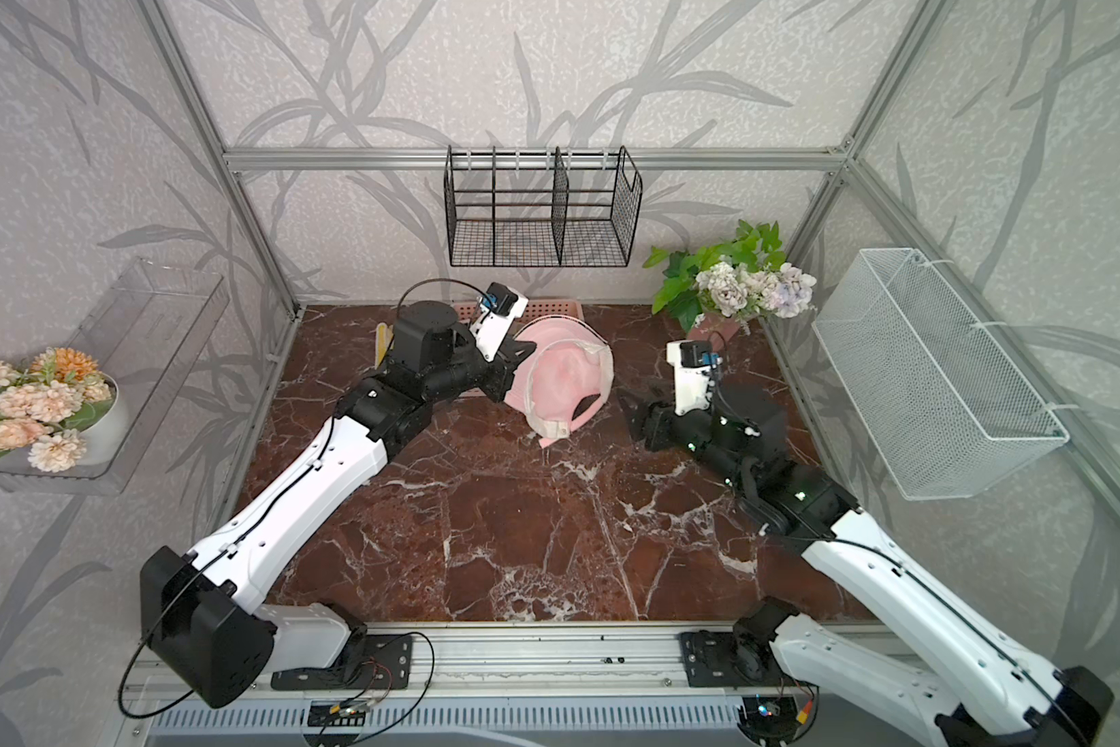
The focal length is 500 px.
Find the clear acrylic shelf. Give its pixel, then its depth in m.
(149, 330), 0.753 m
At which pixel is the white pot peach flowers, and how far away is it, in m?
(56, 410), 0.515 m
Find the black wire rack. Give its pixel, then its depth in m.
(506, 208), 1.075 m
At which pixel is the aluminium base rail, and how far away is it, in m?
(508, 658), 0.766 m
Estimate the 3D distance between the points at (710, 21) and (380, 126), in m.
0.590
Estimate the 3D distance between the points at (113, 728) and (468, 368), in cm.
72.5
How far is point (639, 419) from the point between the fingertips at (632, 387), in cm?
8.9
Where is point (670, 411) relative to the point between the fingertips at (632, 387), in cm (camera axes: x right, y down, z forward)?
2.3, 2.2, -10.1
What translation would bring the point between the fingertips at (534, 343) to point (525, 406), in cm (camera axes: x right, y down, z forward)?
-1.0, 9.9, 7.4
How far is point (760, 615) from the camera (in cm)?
67.3
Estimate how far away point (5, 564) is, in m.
0.576
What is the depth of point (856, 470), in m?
0.973
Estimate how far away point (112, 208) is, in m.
0.724
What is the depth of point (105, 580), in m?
0.711
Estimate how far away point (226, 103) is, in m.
0.893
